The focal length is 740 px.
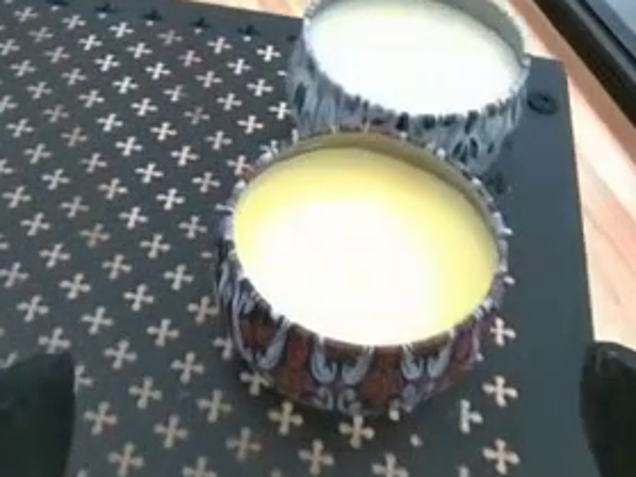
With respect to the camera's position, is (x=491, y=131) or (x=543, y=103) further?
(x=543, y=103)

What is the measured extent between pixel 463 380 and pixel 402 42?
88 mm

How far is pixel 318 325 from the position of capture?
5.42 inches

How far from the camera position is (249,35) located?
0.242 meters

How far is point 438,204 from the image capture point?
160 millimetres

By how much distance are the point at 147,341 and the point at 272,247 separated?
4.5 cm

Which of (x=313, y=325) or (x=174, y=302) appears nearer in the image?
(x=313, y=325)

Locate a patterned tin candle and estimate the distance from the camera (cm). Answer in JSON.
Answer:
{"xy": [365, 268], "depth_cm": 14.8}

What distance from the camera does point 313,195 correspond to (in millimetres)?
158

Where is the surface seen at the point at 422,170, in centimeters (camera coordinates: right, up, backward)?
(2.3, 1.5, -16.6)

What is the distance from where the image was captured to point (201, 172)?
0.204 metres

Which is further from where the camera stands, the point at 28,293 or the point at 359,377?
the point at 28,293

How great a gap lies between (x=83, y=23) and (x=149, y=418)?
0.453ft

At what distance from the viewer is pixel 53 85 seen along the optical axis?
217 millimetres

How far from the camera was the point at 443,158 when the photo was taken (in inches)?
6.51

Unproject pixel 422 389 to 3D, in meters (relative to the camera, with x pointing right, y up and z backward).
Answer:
(0.020, -0.030, -0.147)

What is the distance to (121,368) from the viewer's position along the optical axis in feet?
0.546
